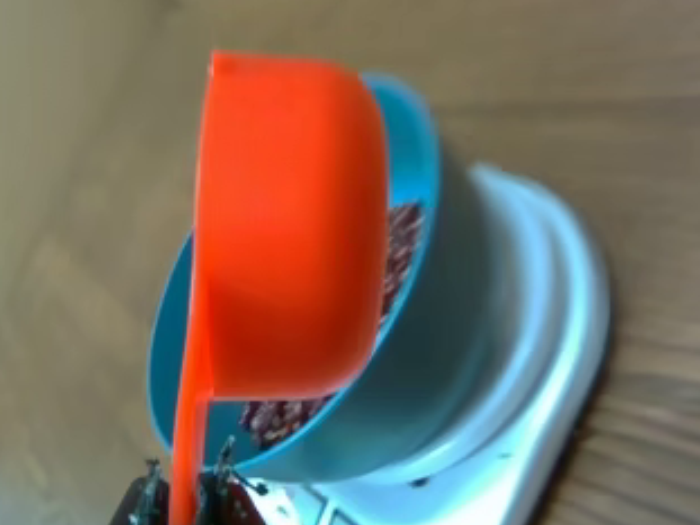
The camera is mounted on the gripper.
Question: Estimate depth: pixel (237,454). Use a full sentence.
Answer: The estimated depth of pixel (237,454) from the camera is 0.301 meters.

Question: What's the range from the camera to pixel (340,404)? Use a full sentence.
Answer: Pixel (340,404) has a depth from the camera of 0.221 meters.

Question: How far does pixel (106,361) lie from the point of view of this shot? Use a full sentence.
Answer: The camera sees pixel (106,361) at a depth of 0.603 meters.

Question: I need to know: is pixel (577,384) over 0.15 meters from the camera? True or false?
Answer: true

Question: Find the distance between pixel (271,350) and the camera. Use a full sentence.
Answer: From where the picture was taken, pixel (271,350) is about 0.112 meters away.

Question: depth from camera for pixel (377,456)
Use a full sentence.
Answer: Relative to the camera, pixel (377,456) sits at a depth of 0.258 meters.

